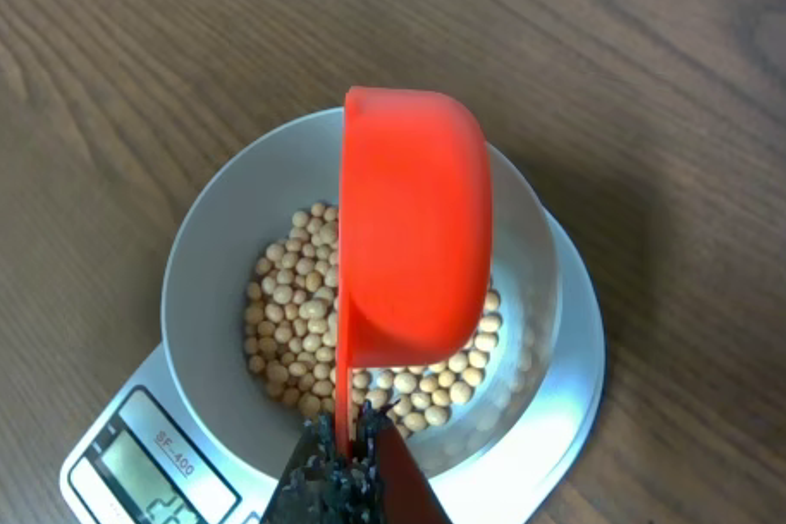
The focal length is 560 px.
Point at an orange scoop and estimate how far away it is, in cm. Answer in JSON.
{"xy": [417, 177], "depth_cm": 9.7}
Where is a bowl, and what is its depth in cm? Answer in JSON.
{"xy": [279, 176], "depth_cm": 19.5}
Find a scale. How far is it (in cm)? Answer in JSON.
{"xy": [169, 500], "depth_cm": 22.3}
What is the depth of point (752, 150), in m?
0.227
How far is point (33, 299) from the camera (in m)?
0.291
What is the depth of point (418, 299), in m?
0.095
